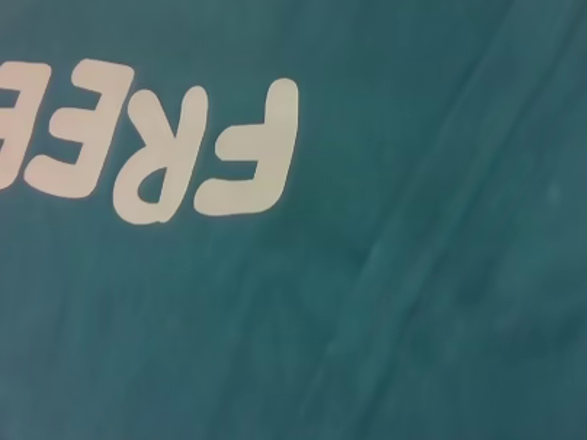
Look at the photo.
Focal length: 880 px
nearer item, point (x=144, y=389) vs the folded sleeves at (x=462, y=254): folded sleeves at (x=462, y=254)
